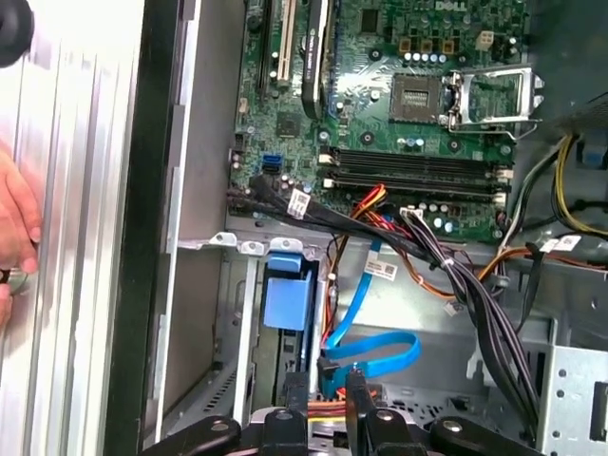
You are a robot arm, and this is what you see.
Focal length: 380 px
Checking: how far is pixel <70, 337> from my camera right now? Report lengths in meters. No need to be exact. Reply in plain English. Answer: It's roughly 0.38 m from the lens.
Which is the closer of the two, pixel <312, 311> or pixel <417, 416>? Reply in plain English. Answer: It looks like pixel <312, 311> is nearer.
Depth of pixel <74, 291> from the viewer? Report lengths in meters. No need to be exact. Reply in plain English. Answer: Approximately 0.38 m.
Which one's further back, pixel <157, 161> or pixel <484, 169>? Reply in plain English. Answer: The more distant is pixel <484, 169>.
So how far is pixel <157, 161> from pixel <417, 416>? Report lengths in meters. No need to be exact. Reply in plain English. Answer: That's roughly 0.28 m.
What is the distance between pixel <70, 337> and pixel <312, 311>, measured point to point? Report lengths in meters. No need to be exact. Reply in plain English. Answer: My estimate is 0.30 m.
